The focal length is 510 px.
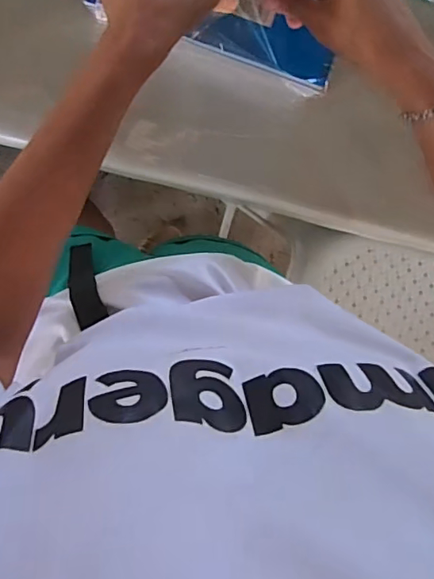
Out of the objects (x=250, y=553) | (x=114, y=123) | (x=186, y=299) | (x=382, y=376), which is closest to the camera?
(x=250, y=553)

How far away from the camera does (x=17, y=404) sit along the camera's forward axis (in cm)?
25.6

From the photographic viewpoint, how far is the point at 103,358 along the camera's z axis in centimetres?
28.6

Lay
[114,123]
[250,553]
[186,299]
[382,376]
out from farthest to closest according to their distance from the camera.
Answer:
[186,299]
[114,123]
[382,376]
[250,553]

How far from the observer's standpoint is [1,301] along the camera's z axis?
0.31 meters

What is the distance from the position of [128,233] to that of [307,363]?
976mm

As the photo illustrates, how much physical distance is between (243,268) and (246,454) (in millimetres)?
208

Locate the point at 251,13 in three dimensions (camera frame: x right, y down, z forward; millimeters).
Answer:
(29, -228, 388)

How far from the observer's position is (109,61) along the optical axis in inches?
11.78

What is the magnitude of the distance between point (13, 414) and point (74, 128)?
0.16m

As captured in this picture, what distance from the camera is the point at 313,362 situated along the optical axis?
0.28 meters

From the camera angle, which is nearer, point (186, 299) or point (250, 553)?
point (250, 553)

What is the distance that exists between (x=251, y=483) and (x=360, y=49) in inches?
10.76

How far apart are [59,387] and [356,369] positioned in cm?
15.2

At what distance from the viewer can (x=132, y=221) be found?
1206 millimetres

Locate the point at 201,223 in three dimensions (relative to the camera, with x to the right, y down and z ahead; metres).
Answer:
(-0.041, -0.173, 1.272)

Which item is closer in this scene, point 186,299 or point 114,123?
point 114,123

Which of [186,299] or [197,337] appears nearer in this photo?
[197,337]

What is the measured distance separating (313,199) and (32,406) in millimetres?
386

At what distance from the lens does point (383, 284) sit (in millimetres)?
802

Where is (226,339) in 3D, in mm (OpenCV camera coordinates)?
(5, 27, 317)

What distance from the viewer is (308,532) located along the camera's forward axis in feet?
0.68

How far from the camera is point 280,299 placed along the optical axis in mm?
381
